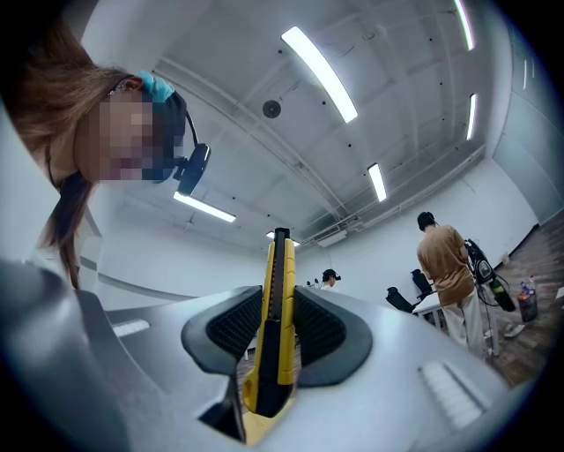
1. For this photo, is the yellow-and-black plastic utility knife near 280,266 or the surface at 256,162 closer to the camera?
yellow-and-black plastic utility knife near 280,266
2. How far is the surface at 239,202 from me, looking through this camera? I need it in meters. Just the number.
2.86
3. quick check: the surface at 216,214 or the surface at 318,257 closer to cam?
surface at 216,214
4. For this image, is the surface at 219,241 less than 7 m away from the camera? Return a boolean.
true
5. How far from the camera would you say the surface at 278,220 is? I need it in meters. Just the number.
3.53
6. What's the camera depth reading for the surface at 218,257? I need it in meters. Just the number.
3.16
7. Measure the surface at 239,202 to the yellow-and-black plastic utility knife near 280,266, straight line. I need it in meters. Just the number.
2.92
